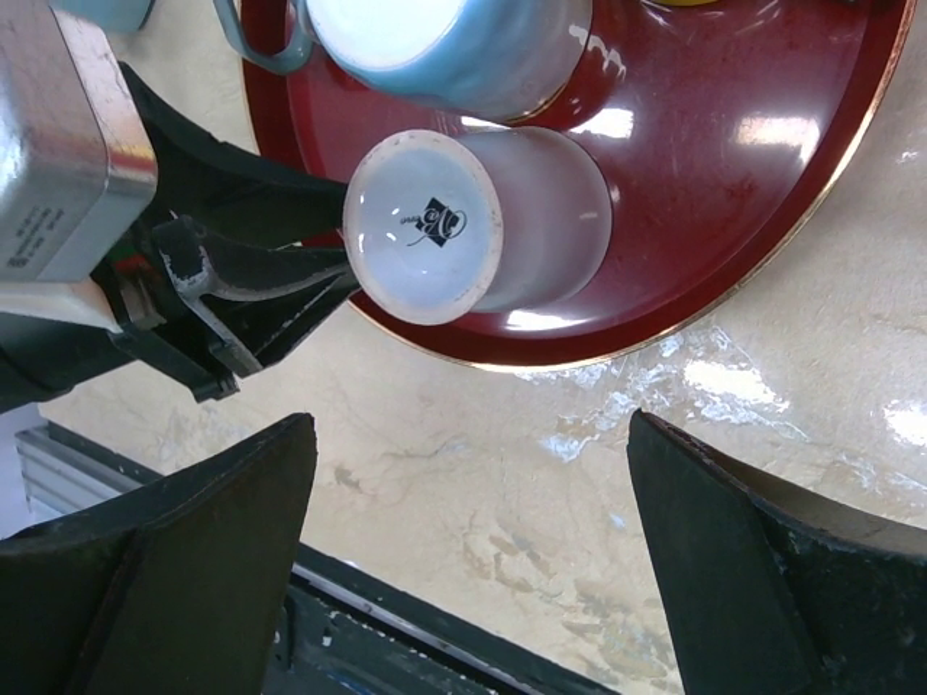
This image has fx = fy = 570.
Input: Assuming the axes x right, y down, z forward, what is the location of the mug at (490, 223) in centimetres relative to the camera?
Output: (0.5, -4.3, 18.3)
